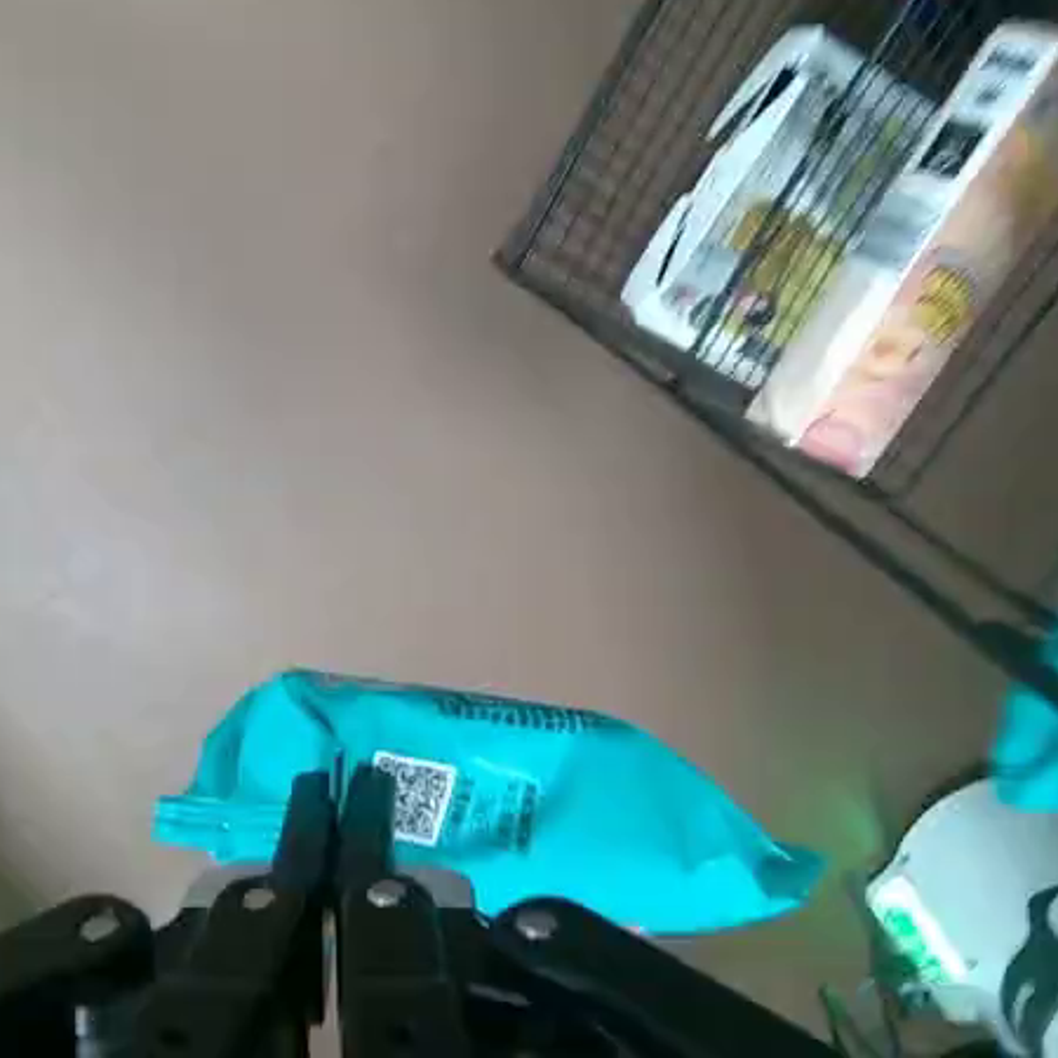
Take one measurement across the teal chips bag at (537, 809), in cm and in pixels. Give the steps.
Actual size ~ 11.5 cm
Endpoints: (197, 753), (819, 857)
Apparent size = sqrt((819 - 197)**2 + (857 - 753)**2) = 631 px
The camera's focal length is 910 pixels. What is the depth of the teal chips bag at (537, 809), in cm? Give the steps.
Depth = focal length * actual size / apparent size = 910 * 11.5 / 631 = 16.6 cm
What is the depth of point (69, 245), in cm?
51.9
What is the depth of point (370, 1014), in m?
0.080
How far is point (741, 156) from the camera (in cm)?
44.1
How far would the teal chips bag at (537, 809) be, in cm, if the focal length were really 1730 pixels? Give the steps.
Depth = focal length * actual size / apparent size = 1730 * 11.5 / 631 = 31.5 cm
